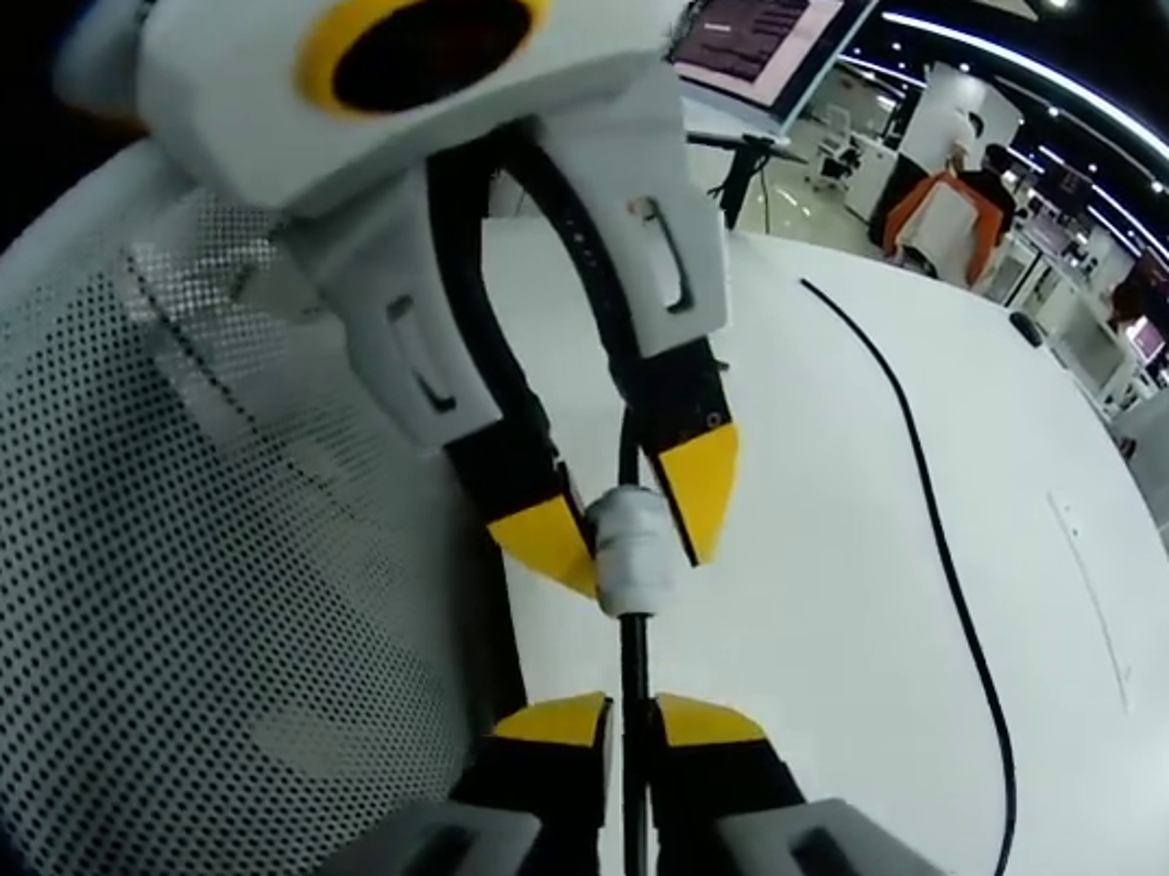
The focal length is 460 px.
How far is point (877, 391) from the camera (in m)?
0.393
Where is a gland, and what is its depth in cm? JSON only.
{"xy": [627, 552], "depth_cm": 11.3}
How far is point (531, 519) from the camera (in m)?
0.113
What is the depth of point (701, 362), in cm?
10.2
